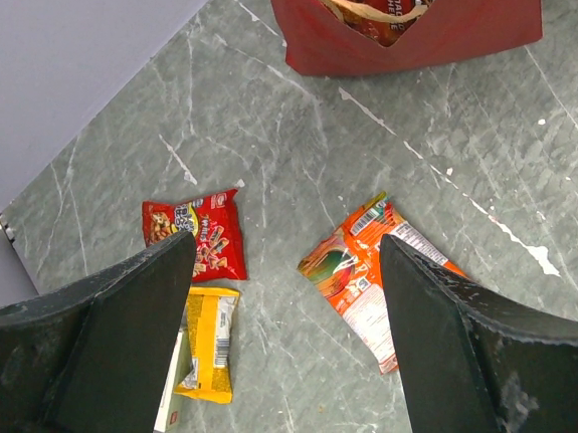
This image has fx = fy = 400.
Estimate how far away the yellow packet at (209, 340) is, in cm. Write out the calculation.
Actual size ≈ 12.6 cm
Edge pixels: (202, 398), (217, 287)
Size in the image = sqrt((217 - 202)^2 + (398 - 287)^2) = 112 px
Depth = focal length * actual size / size in the image = 400 * 12.6 / 112 = 45.0 cm
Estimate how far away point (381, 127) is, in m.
0.483
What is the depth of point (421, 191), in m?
0.451
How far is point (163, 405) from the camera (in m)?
0.437
